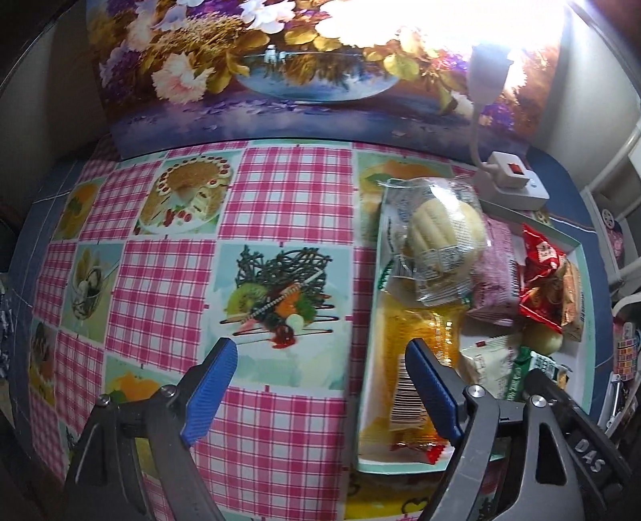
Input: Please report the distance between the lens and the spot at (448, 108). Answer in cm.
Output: 19.8 centimetres
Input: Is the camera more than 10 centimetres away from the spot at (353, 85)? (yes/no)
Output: yes
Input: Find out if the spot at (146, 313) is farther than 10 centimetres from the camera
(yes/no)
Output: yes
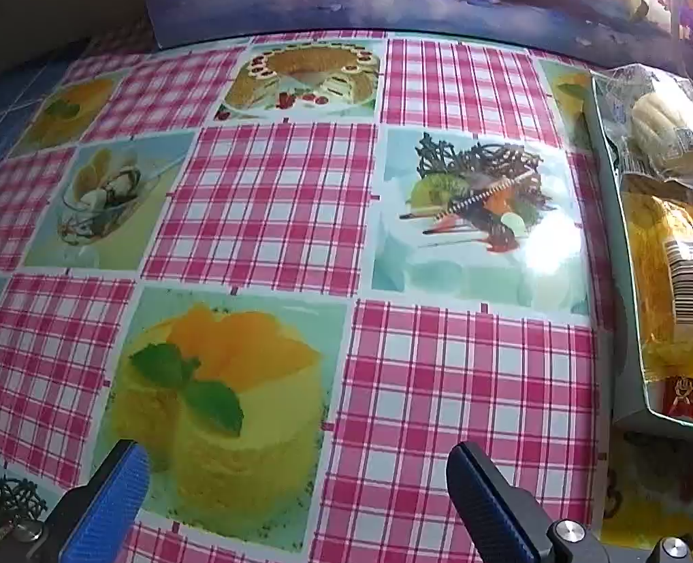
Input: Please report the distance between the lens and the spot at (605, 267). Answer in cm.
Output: 19.8 centimetres
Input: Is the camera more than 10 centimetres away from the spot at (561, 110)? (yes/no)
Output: yes
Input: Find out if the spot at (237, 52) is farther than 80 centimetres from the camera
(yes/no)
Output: no
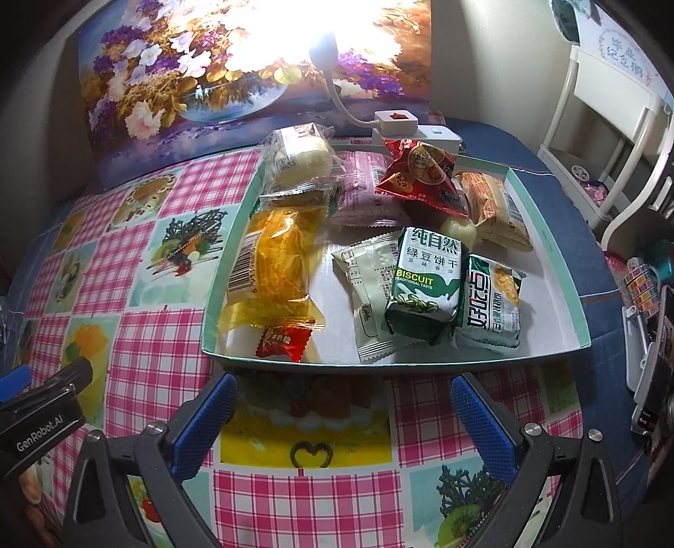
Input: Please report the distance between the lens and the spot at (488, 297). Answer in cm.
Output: 15.7 centimetres
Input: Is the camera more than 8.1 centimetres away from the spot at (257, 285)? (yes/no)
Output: yes
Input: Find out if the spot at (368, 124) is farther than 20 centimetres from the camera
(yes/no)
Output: yes
